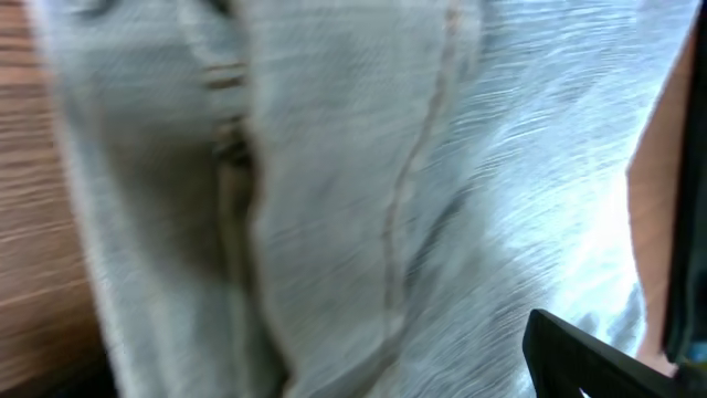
Query: What's the range from the camera to point (566, 349)?
Result: 3.0 inches
Query: I'd like the distance from the camera to point (78, 299).
Result: 3.4 inches
Query: How do point (37, 295) and point (657, 189) compare, which is closer to the camera?
Result: point (37, 295)
Query: 2 inches — is point (574, 335) closer than that to the camera? Answer yes or no.
Result: no
Query: What's the depth to point (57, 366)?
Result: 3.3 inches
